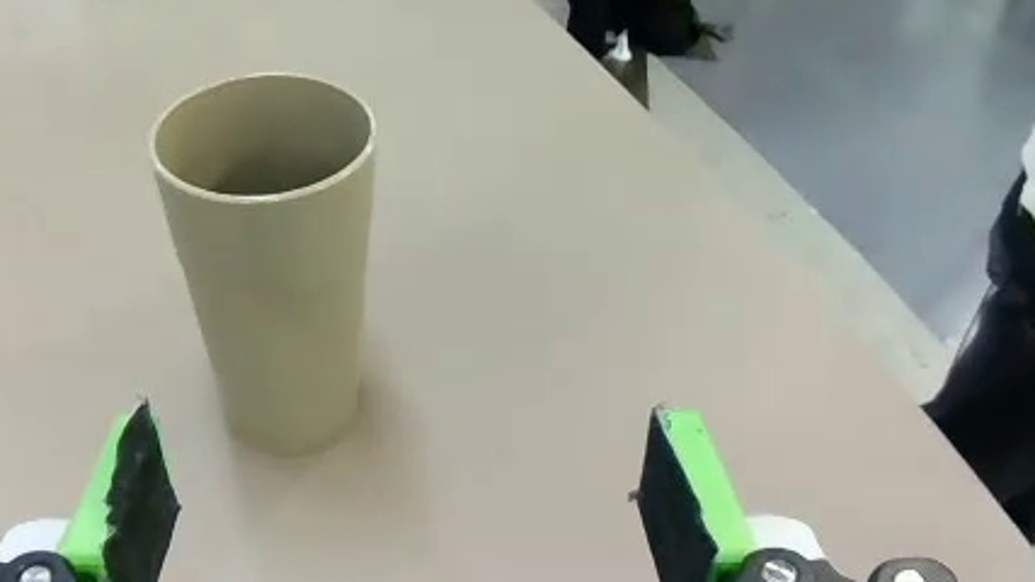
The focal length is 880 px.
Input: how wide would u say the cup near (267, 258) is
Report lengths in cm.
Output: 7.2 cm.
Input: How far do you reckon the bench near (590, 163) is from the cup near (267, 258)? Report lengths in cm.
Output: 32.1 cm.
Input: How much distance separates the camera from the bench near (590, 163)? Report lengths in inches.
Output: 22.7 in.
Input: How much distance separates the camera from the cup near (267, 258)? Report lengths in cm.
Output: 30.8 cm.
